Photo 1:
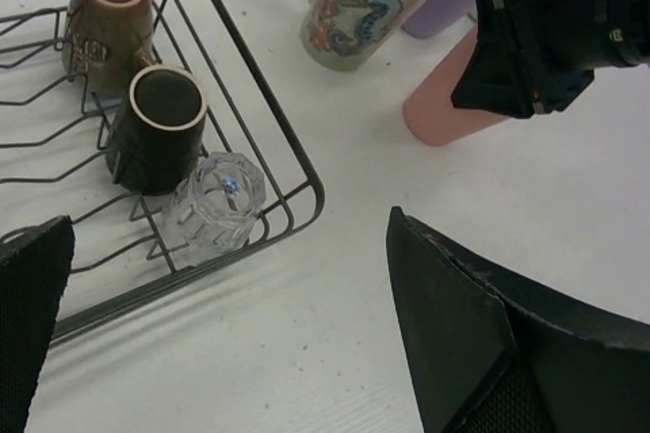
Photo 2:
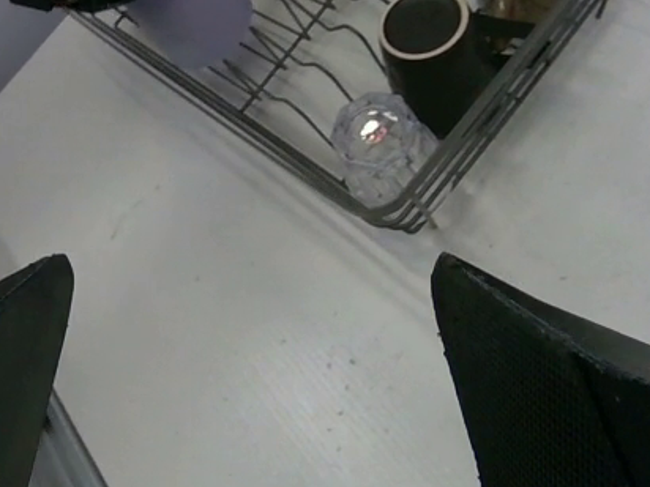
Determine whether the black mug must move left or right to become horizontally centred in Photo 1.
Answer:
right
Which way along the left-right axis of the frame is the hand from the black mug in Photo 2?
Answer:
left
